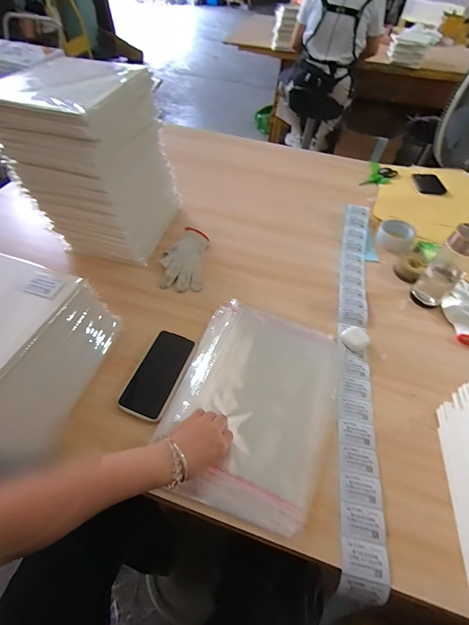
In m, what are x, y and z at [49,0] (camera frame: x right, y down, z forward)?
(-1.118, -1.881, 1.783)

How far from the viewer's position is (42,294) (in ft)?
1.487

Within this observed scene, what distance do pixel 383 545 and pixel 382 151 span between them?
2.003 m

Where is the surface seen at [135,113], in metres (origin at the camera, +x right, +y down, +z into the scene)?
(-0.182, -0.368, 0.565)

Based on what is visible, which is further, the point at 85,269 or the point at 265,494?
the point at 85,269

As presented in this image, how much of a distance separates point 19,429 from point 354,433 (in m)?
0.505

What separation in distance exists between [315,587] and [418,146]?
2.199 m

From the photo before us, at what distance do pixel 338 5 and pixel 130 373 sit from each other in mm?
1712

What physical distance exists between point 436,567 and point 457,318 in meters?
0.440

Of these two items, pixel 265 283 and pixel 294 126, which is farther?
pixel 294 126

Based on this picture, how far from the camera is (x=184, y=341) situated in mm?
597

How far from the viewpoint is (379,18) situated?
1332 millimetres

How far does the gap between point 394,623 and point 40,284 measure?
1213 millimetres

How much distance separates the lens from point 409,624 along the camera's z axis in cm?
90.7

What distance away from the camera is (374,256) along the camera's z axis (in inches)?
31.91

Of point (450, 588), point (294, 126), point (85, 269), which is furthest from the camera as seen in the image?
point (294, 126)

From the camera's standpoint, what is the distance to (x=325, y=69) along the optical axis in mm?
1506

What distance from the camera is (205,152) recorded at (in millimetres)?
1089

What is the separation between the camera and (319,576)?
483 millimetres

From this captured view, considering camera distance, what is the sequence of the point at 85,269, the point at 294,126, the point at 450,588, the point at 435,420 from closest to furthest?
the point at 450,588
the point at 435,420
the point at 85,269
the point at 294,126

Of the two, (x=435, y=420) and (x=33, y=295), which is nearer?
(x=33, y=295)

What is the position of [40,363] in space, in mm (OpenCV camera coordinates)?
(-272, 71, 443)

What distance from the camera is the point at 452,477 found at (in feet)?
1.638
